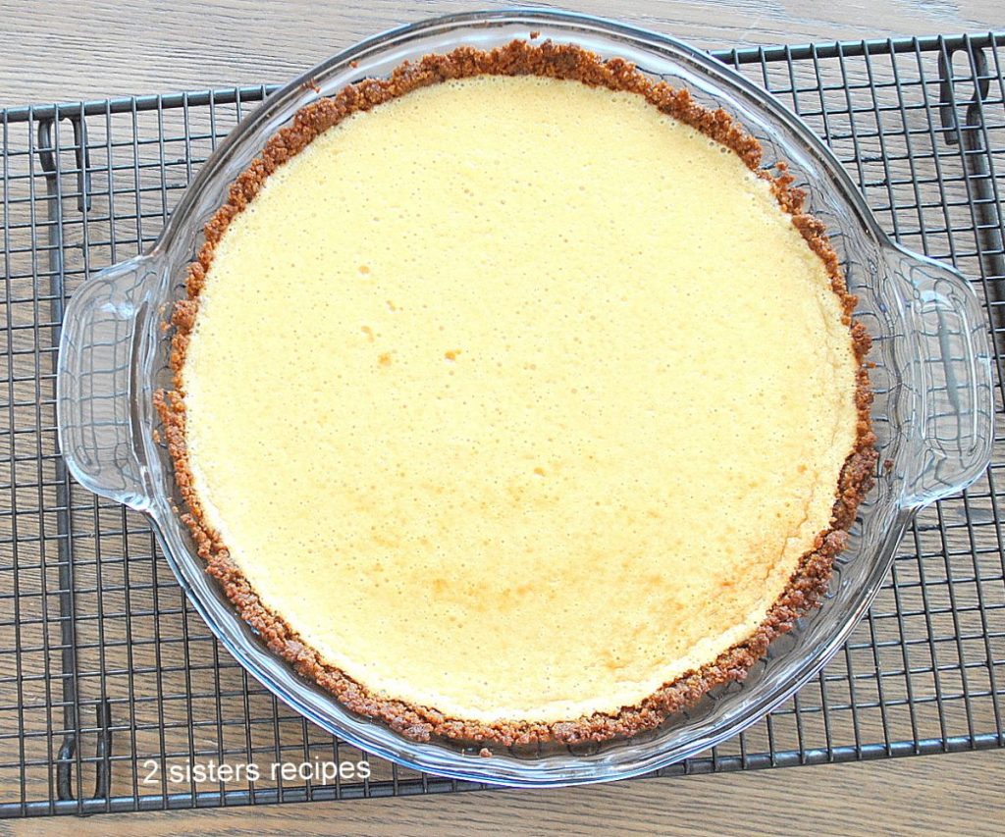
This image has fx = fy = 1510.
Operator: Along the viewing direction, how far away is the pie located at (518, 398) (inches)? Roughly is fine. Answer in a sentence.
Robot: That's 19 in.
Operator: What is the distance between the pie dish handle located at (942, 378) and the glass pie dish located at (887, 306), measured point to point (inches)? Roughly is fine. Tell me briefly.
Robot: 1 in
Operator: distance camera the graham cracker crust located at (435, 718)
In inches, please. Roughly is fine. Answer in a sentence.
Robot: The depth is 19 in.
